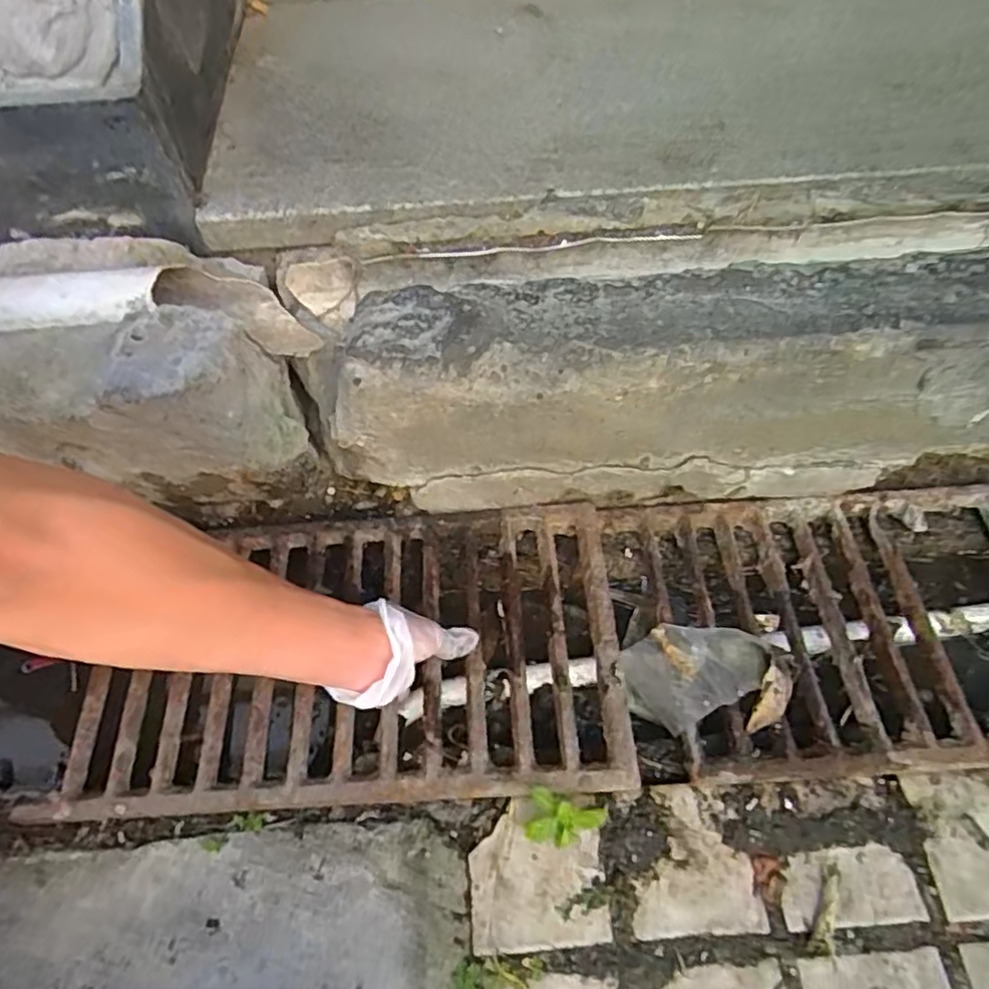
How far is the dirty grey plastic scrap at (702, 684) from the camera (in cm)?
54.5
